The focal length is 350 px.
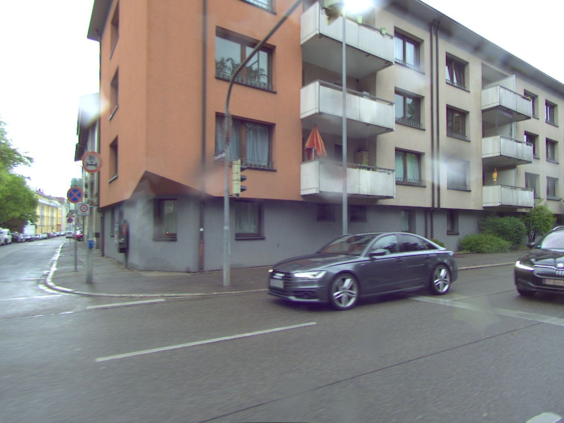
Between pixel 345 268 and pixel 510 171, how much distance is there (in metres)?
19.8

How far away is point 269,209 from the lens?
42.1 feet

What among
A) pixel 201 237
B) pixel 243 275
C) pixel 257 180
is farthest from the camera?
pixel 257 180

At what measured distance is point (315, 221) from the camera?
14083mm

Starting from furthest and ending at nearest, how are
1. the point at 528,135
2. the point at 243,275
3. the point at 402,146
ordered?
the point at 528,135, the point at 402,146, the point at 243,275

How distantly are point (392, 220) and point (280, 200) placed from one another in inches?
260

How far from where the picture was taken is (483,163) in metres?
23.2

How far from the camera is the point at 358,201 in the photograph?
50.6ft

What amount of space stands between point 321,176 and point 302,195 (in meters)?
1.12

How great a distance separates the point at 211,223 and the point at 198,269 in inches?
58.3

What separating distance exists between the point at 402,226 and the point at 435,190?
2.60 meters

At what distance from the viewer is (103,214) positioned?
710 inches

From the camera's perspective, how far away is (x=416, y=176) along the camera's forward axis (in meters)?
17.9

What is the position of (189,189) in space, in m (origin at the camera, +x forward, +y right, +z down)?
(11.04, -2.97, -0.67)

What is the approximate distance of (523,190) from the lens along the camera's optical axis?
22014mm

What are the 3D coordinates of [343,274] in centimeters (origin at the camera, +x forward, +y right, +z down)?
(653, 115, 114)

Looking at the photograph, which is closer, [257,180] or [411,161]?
[257,180]

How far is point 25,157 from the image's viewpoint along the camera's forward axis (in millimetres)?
34239

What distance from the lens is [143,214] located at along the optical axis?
1155 centimetres

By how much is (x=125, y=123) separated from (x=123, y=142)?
2.30ft

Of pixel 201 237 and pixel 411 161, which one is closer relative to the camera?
pixel 201 237

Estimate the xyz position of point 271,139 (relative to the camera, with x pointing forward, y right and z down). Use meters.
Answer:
(12.58, -0.38, -2.52)

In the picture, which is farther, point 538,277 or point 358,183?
point 358,183
